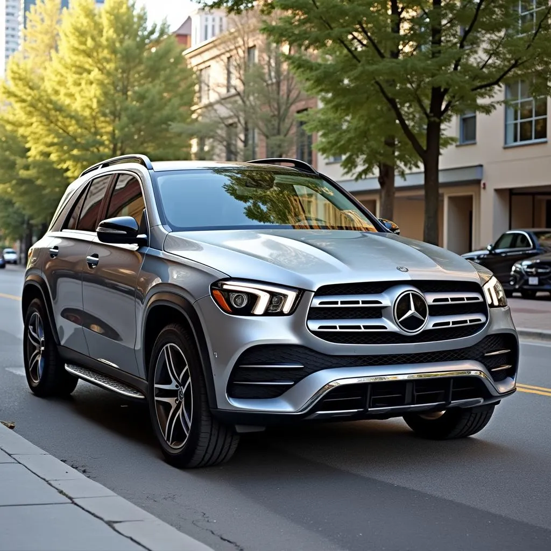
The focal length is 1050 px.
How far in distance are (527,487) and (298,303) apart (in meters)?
1.59

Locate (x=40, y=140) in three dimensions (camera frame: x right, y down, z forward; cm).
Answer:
(-993, -570, 4434)

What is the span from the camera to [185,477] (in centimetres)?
580

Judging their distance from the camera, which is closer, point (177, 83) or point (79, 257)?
point (79, 257)

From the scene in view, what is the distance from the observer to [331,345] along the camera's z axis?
17.8 ft

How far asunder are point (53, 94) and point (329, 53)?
23957mm

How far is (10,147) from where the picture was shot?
5150 cm

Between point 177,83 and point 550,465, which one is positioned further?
point 177,83

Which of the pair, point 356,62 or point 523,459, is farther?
point 356,62

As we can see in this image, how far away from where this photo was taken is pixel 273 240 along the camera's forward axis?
6.10m

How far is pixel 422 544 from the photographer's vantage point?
4.52 meters

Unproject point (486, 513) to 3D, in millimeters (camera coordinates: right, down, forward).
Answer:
(1024, 1151, 5082)

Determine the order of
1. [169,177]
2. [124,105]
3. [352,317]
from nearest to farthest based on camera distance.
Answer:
1. [352,317]
2. [169,177]
3. [124,105]

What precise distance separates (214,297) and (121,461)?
1.34m

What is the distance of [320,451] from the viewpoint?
6.51m

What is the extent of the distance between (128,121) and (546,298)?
22.7 metres

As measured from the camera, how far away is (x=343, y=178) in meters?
43.5

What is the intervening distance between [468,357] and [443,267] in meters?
0.53

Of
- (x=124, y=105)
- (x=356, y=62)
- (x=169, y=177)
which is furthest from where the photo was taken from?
(x=124, y=105)

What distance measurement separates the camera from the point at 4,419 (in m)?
7.63

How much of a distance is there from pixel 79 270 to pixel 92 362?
691 mm

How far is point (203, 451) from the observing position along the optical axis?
5.77 metres

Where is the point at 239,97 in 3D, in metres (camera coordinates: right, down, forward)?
(-1.47, -7.20, 42.47)
